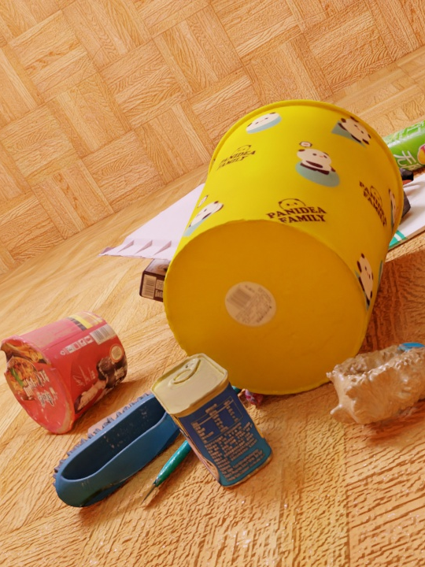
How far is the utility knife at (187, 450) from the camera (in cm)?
67.7
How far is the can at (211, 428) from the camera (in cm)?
61.1
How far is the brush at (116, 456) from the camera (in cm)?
68.5
